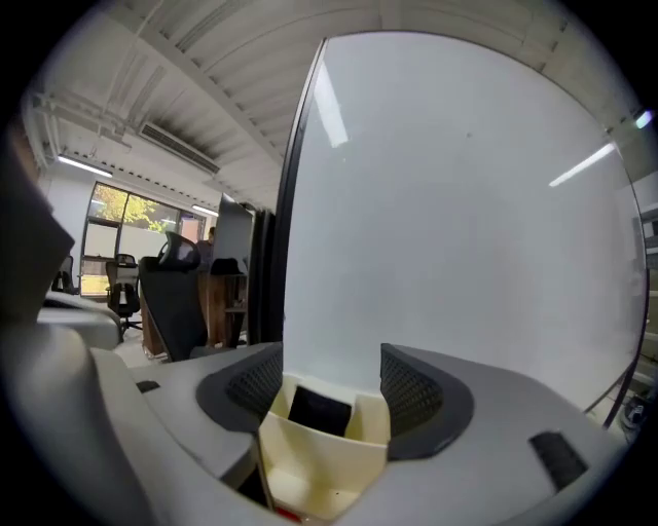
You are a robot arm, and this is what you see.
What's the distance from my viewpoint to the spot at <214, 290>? around 1.240m
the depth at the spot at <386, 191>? around 0.134m
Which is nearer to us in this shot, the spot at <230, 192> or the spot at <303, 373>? the spot at <303, 373>
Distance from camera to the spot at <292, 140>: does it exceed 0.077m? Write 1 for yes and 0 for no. 1
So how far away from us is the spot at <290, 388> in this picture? around 0.126m
